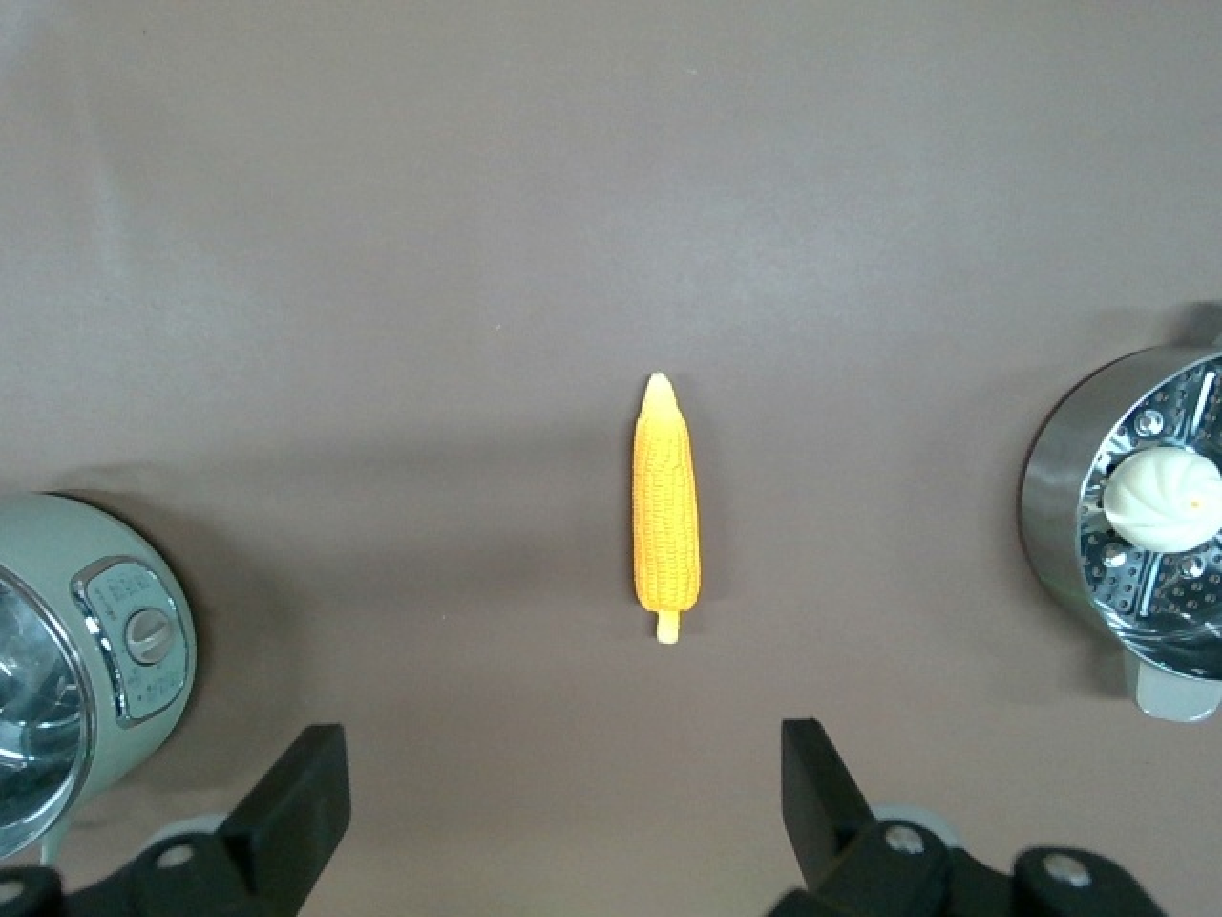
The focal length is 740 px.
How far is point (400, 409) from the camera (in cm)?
58.2
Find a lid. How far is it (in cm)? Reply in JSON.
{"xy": [44, 725], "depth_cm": 51.8}
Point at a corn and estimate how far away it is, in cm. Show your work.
Location: (663, 476)
Opposite edges: (660, 373), (670, 642)
Span in the image = √((670 − 660)² + (642 − 373)²) = 269 px
Physical span ≈ 21.2 cm
Depth = focal length × physical span ÷ span in the image = 740 × 21.2 ÷ 269 = 58.3 cm
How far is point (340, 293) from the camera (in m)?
0.57
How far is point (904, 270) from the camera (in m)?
0.55
